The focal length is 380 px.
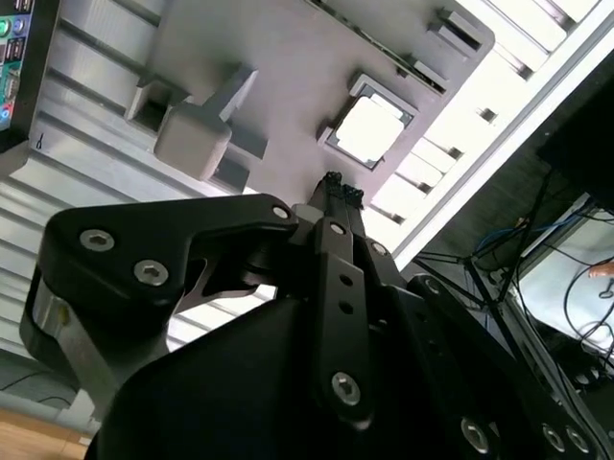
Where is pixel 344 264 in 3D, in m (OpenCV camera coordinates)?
(0.010, 0.010, 0.100)

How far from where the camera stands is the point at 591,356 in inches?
63.80

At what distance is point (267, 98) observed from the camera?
304mm

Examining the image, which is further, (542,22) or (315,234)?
(542,22)

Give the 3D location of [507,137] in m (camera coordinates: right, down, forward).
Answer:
(0.173, -0.078, 0.325)

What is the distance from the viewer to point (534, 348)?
111.1cm

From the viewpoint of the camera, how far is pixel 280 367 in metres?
0.071

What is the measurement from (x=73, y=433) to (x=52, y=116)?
792mm

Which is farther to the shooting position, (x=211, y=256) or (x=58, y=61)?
(x=58, y=61)

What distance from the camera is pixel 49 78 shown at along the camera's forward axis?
0.304 m

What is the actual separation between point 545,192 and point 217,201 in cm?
143.5

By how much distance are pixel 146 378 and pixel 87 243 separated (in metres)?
0.030

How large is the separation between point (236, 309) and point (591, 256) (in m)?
1.309

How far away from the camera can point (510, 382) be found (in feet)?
0.296

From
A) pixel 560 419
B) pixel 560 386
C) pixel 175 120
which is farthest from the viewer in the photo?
pixel 560 386

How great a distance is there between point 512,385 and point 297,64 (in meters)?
0.263

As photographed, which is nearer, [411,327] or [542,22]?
[411,327]

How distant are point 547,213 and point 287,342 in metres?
1.469

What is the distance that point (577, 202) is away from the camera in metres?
1.026

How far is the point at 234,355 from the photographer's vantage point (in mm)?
69

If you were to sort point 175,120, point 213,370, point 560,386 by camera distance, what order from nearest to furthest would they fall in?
point 213,370
point 175,120
point 560,386

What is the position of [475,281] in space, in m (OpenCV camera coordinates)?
(0.552, 0.172, 1.231)

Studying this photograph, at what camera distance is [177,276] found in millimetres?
75
